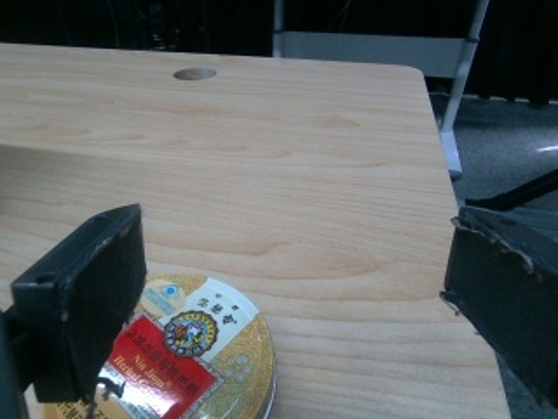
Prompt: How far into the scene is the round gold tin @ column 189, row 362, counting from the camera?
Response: 5 inches

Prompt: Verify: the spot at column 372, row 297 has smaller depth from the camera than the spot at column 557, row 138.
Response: yes

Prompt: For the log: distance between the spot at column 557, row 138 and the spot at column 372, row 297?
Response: 77 inches

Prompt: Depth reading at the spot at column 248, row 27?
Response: 67 inches

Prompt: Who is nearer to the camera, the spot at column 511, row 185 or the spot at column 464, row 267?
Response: the spot at column 464, row 267

